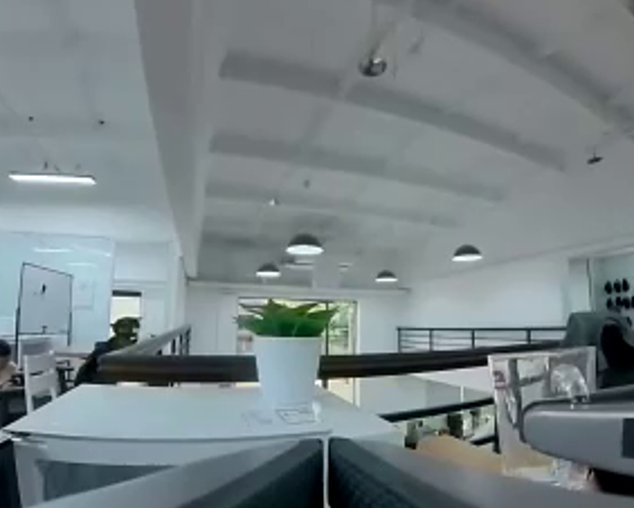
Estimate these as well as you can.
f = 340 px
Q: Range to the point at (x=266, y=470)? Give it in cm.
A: The depth is 8 centimeters.
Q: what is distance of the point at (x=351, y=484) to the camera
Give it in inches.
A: Roughly 4 inches from the viewpoint.
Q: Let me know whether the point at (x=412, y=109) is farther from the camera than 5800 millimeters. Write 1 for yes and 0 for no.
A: 0
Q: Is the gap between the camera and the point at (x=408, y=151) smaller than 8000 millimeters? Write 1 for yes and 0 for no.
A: 1
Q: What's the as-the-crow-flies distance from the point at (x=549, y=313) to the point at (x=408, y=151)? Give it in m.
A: Roughly 4.68 meters.
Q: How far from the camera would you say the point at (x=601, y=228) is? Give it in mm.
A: Looks like 5742 millimeters.
